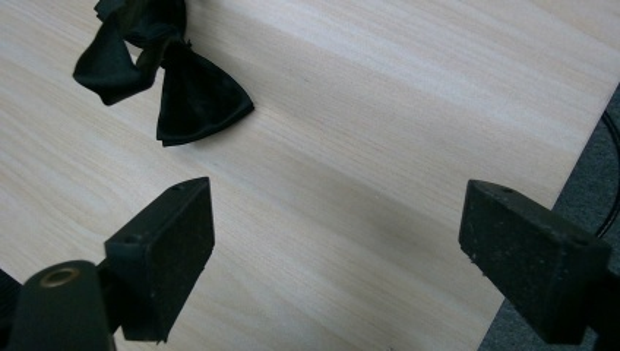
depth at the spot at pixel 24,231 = 18.1cm
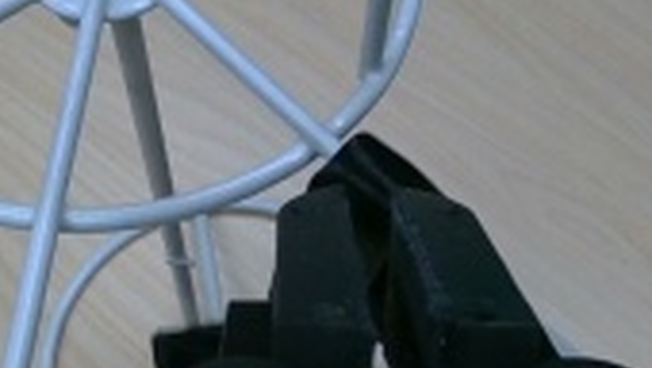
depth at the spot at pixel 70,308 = 31.9cm
